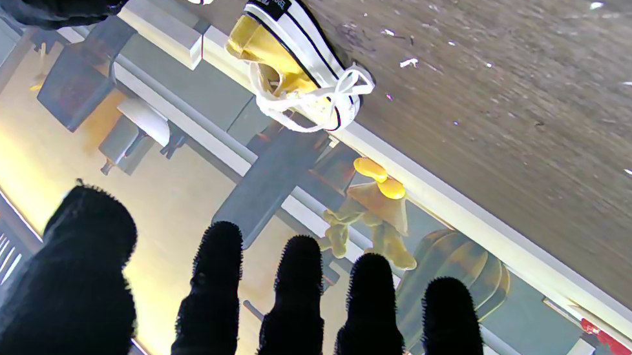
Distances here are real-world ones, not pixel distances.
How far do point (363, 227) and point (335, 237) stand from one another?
48 mm

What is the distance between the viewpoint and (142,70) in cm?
68.4

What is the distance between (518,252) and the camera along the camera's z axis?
0.543m

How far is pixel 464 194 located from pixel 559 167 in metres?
0.271

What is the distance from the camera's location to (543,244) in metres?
0.516

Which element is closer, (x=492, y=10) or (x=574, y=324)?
(x=492, y=10)

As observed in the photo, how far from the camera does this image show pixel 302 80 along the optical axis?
361mm

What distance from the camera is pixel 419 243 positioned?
57.6 centimetres

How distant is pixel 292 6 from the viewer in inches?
12.18

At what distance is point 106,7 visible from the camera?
215mm

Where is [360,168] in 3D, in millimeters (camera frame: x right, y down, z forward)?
(71, -14, 593)

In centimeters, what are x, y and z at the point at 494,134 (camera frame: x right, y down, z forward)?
(14.3, -3.4, 30.4)

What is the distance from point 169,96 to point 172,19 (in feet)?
0.481

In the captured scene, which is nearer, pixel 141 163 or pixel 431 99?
pixel 431 99

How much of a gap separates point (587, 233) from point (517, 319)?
256mm

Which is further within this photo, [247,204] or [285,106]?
[247,204]

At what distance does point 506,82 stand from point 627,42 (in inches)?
3.20

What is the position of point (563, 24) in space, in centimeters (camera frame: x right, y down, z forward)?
(10.0, -6.2, 15.7)

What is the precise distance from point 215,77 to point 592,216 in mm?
583

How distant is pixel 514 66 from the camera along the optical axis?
0.206 m

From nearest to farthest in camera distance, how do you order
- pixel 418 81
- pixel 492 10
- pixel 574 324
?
pixel 492 10 → pixel 418 81 → pixel 574 324

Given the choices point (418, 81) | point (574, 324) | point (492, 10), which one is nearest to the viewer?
point (492, 10)

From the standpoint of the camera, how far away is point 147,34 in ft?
2.254
